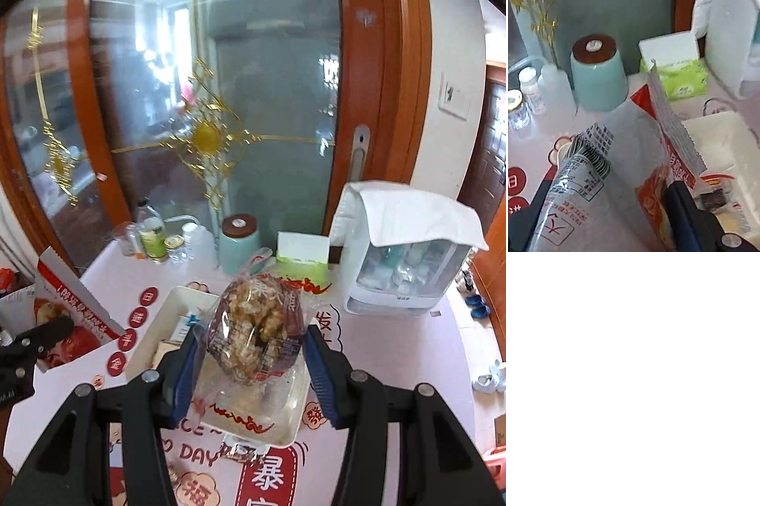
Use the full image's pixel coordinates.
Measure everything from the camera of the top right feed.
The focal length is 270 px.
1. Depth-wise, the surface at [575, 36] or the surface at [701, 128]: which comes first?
surface at [701, 128]
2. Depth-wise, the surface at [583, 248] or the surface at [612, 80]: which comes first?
surface at [583, 248]
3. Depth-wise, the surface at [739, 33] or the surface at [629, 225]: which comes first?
surface at [629, 225]
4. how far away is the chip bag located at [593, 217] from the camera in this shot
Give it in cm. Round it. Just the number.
8
